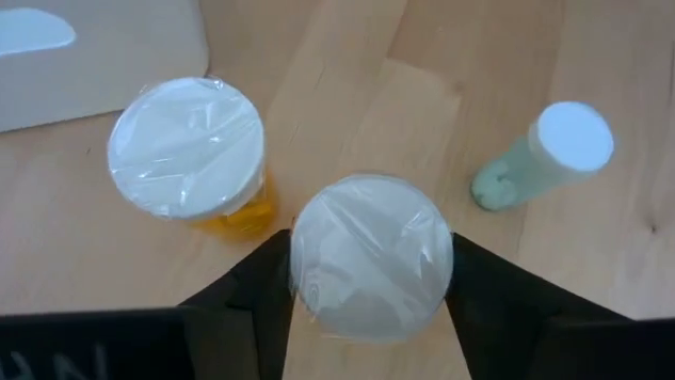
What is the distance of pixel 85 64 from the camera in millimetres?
138

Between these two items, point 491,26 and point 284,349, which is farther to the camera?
point 491,26

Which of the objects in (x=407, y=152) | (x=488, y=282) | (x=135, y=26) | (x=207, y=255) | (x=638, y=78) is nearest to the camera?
(x=488, y=282)

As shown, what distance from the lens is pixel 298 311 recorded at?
0.498 feet

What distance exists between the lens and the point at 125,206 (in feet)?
0.531

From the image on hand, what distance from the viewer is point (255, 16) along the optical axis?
0.199 metres

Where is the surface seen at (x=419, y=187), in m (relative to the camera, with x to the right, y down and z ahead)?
(0.041, -0.001, 0.172)

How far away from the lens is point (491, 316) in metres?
0.075

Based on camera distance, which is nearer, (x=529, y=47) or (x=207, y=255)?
(x=207, y=255)

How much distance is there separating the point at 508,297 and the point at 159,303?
14.1cm

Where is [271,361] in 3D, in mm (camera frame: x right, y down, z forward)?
(-15, 40, 80)

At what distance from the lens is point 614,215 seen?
17.4cm

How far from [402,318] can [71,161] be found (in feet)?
0.563

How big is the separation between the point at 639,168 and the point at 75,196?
288mm

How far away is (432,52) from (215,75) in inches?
4.79

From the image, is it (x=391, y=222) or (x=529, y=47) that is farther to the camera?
(x=529, y=47)

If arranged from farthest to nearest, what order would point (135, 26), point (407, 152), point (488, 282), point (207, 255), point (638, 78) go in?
point (638, 78) > point (407, 152) > point (207, 255) > point (135, 26) > point (488, 282)

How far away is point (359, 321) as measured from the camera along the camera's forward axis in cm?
8.7

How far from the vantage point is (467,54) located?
19.9cm

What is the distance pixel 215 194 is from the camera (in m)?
0.098

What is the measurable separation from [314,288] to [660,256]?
186 millimetres

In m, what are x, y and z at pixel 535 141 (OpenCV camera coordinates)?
(0.068, -0.017, 0.118)

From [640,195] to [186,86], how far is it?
22.2cm
